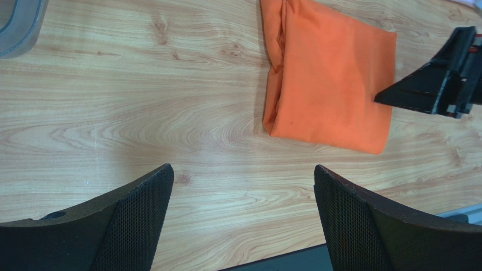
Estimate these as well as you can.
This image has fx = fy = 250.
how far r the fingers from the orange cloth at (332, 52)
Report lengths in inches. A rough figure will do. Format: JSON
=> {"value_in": 11}
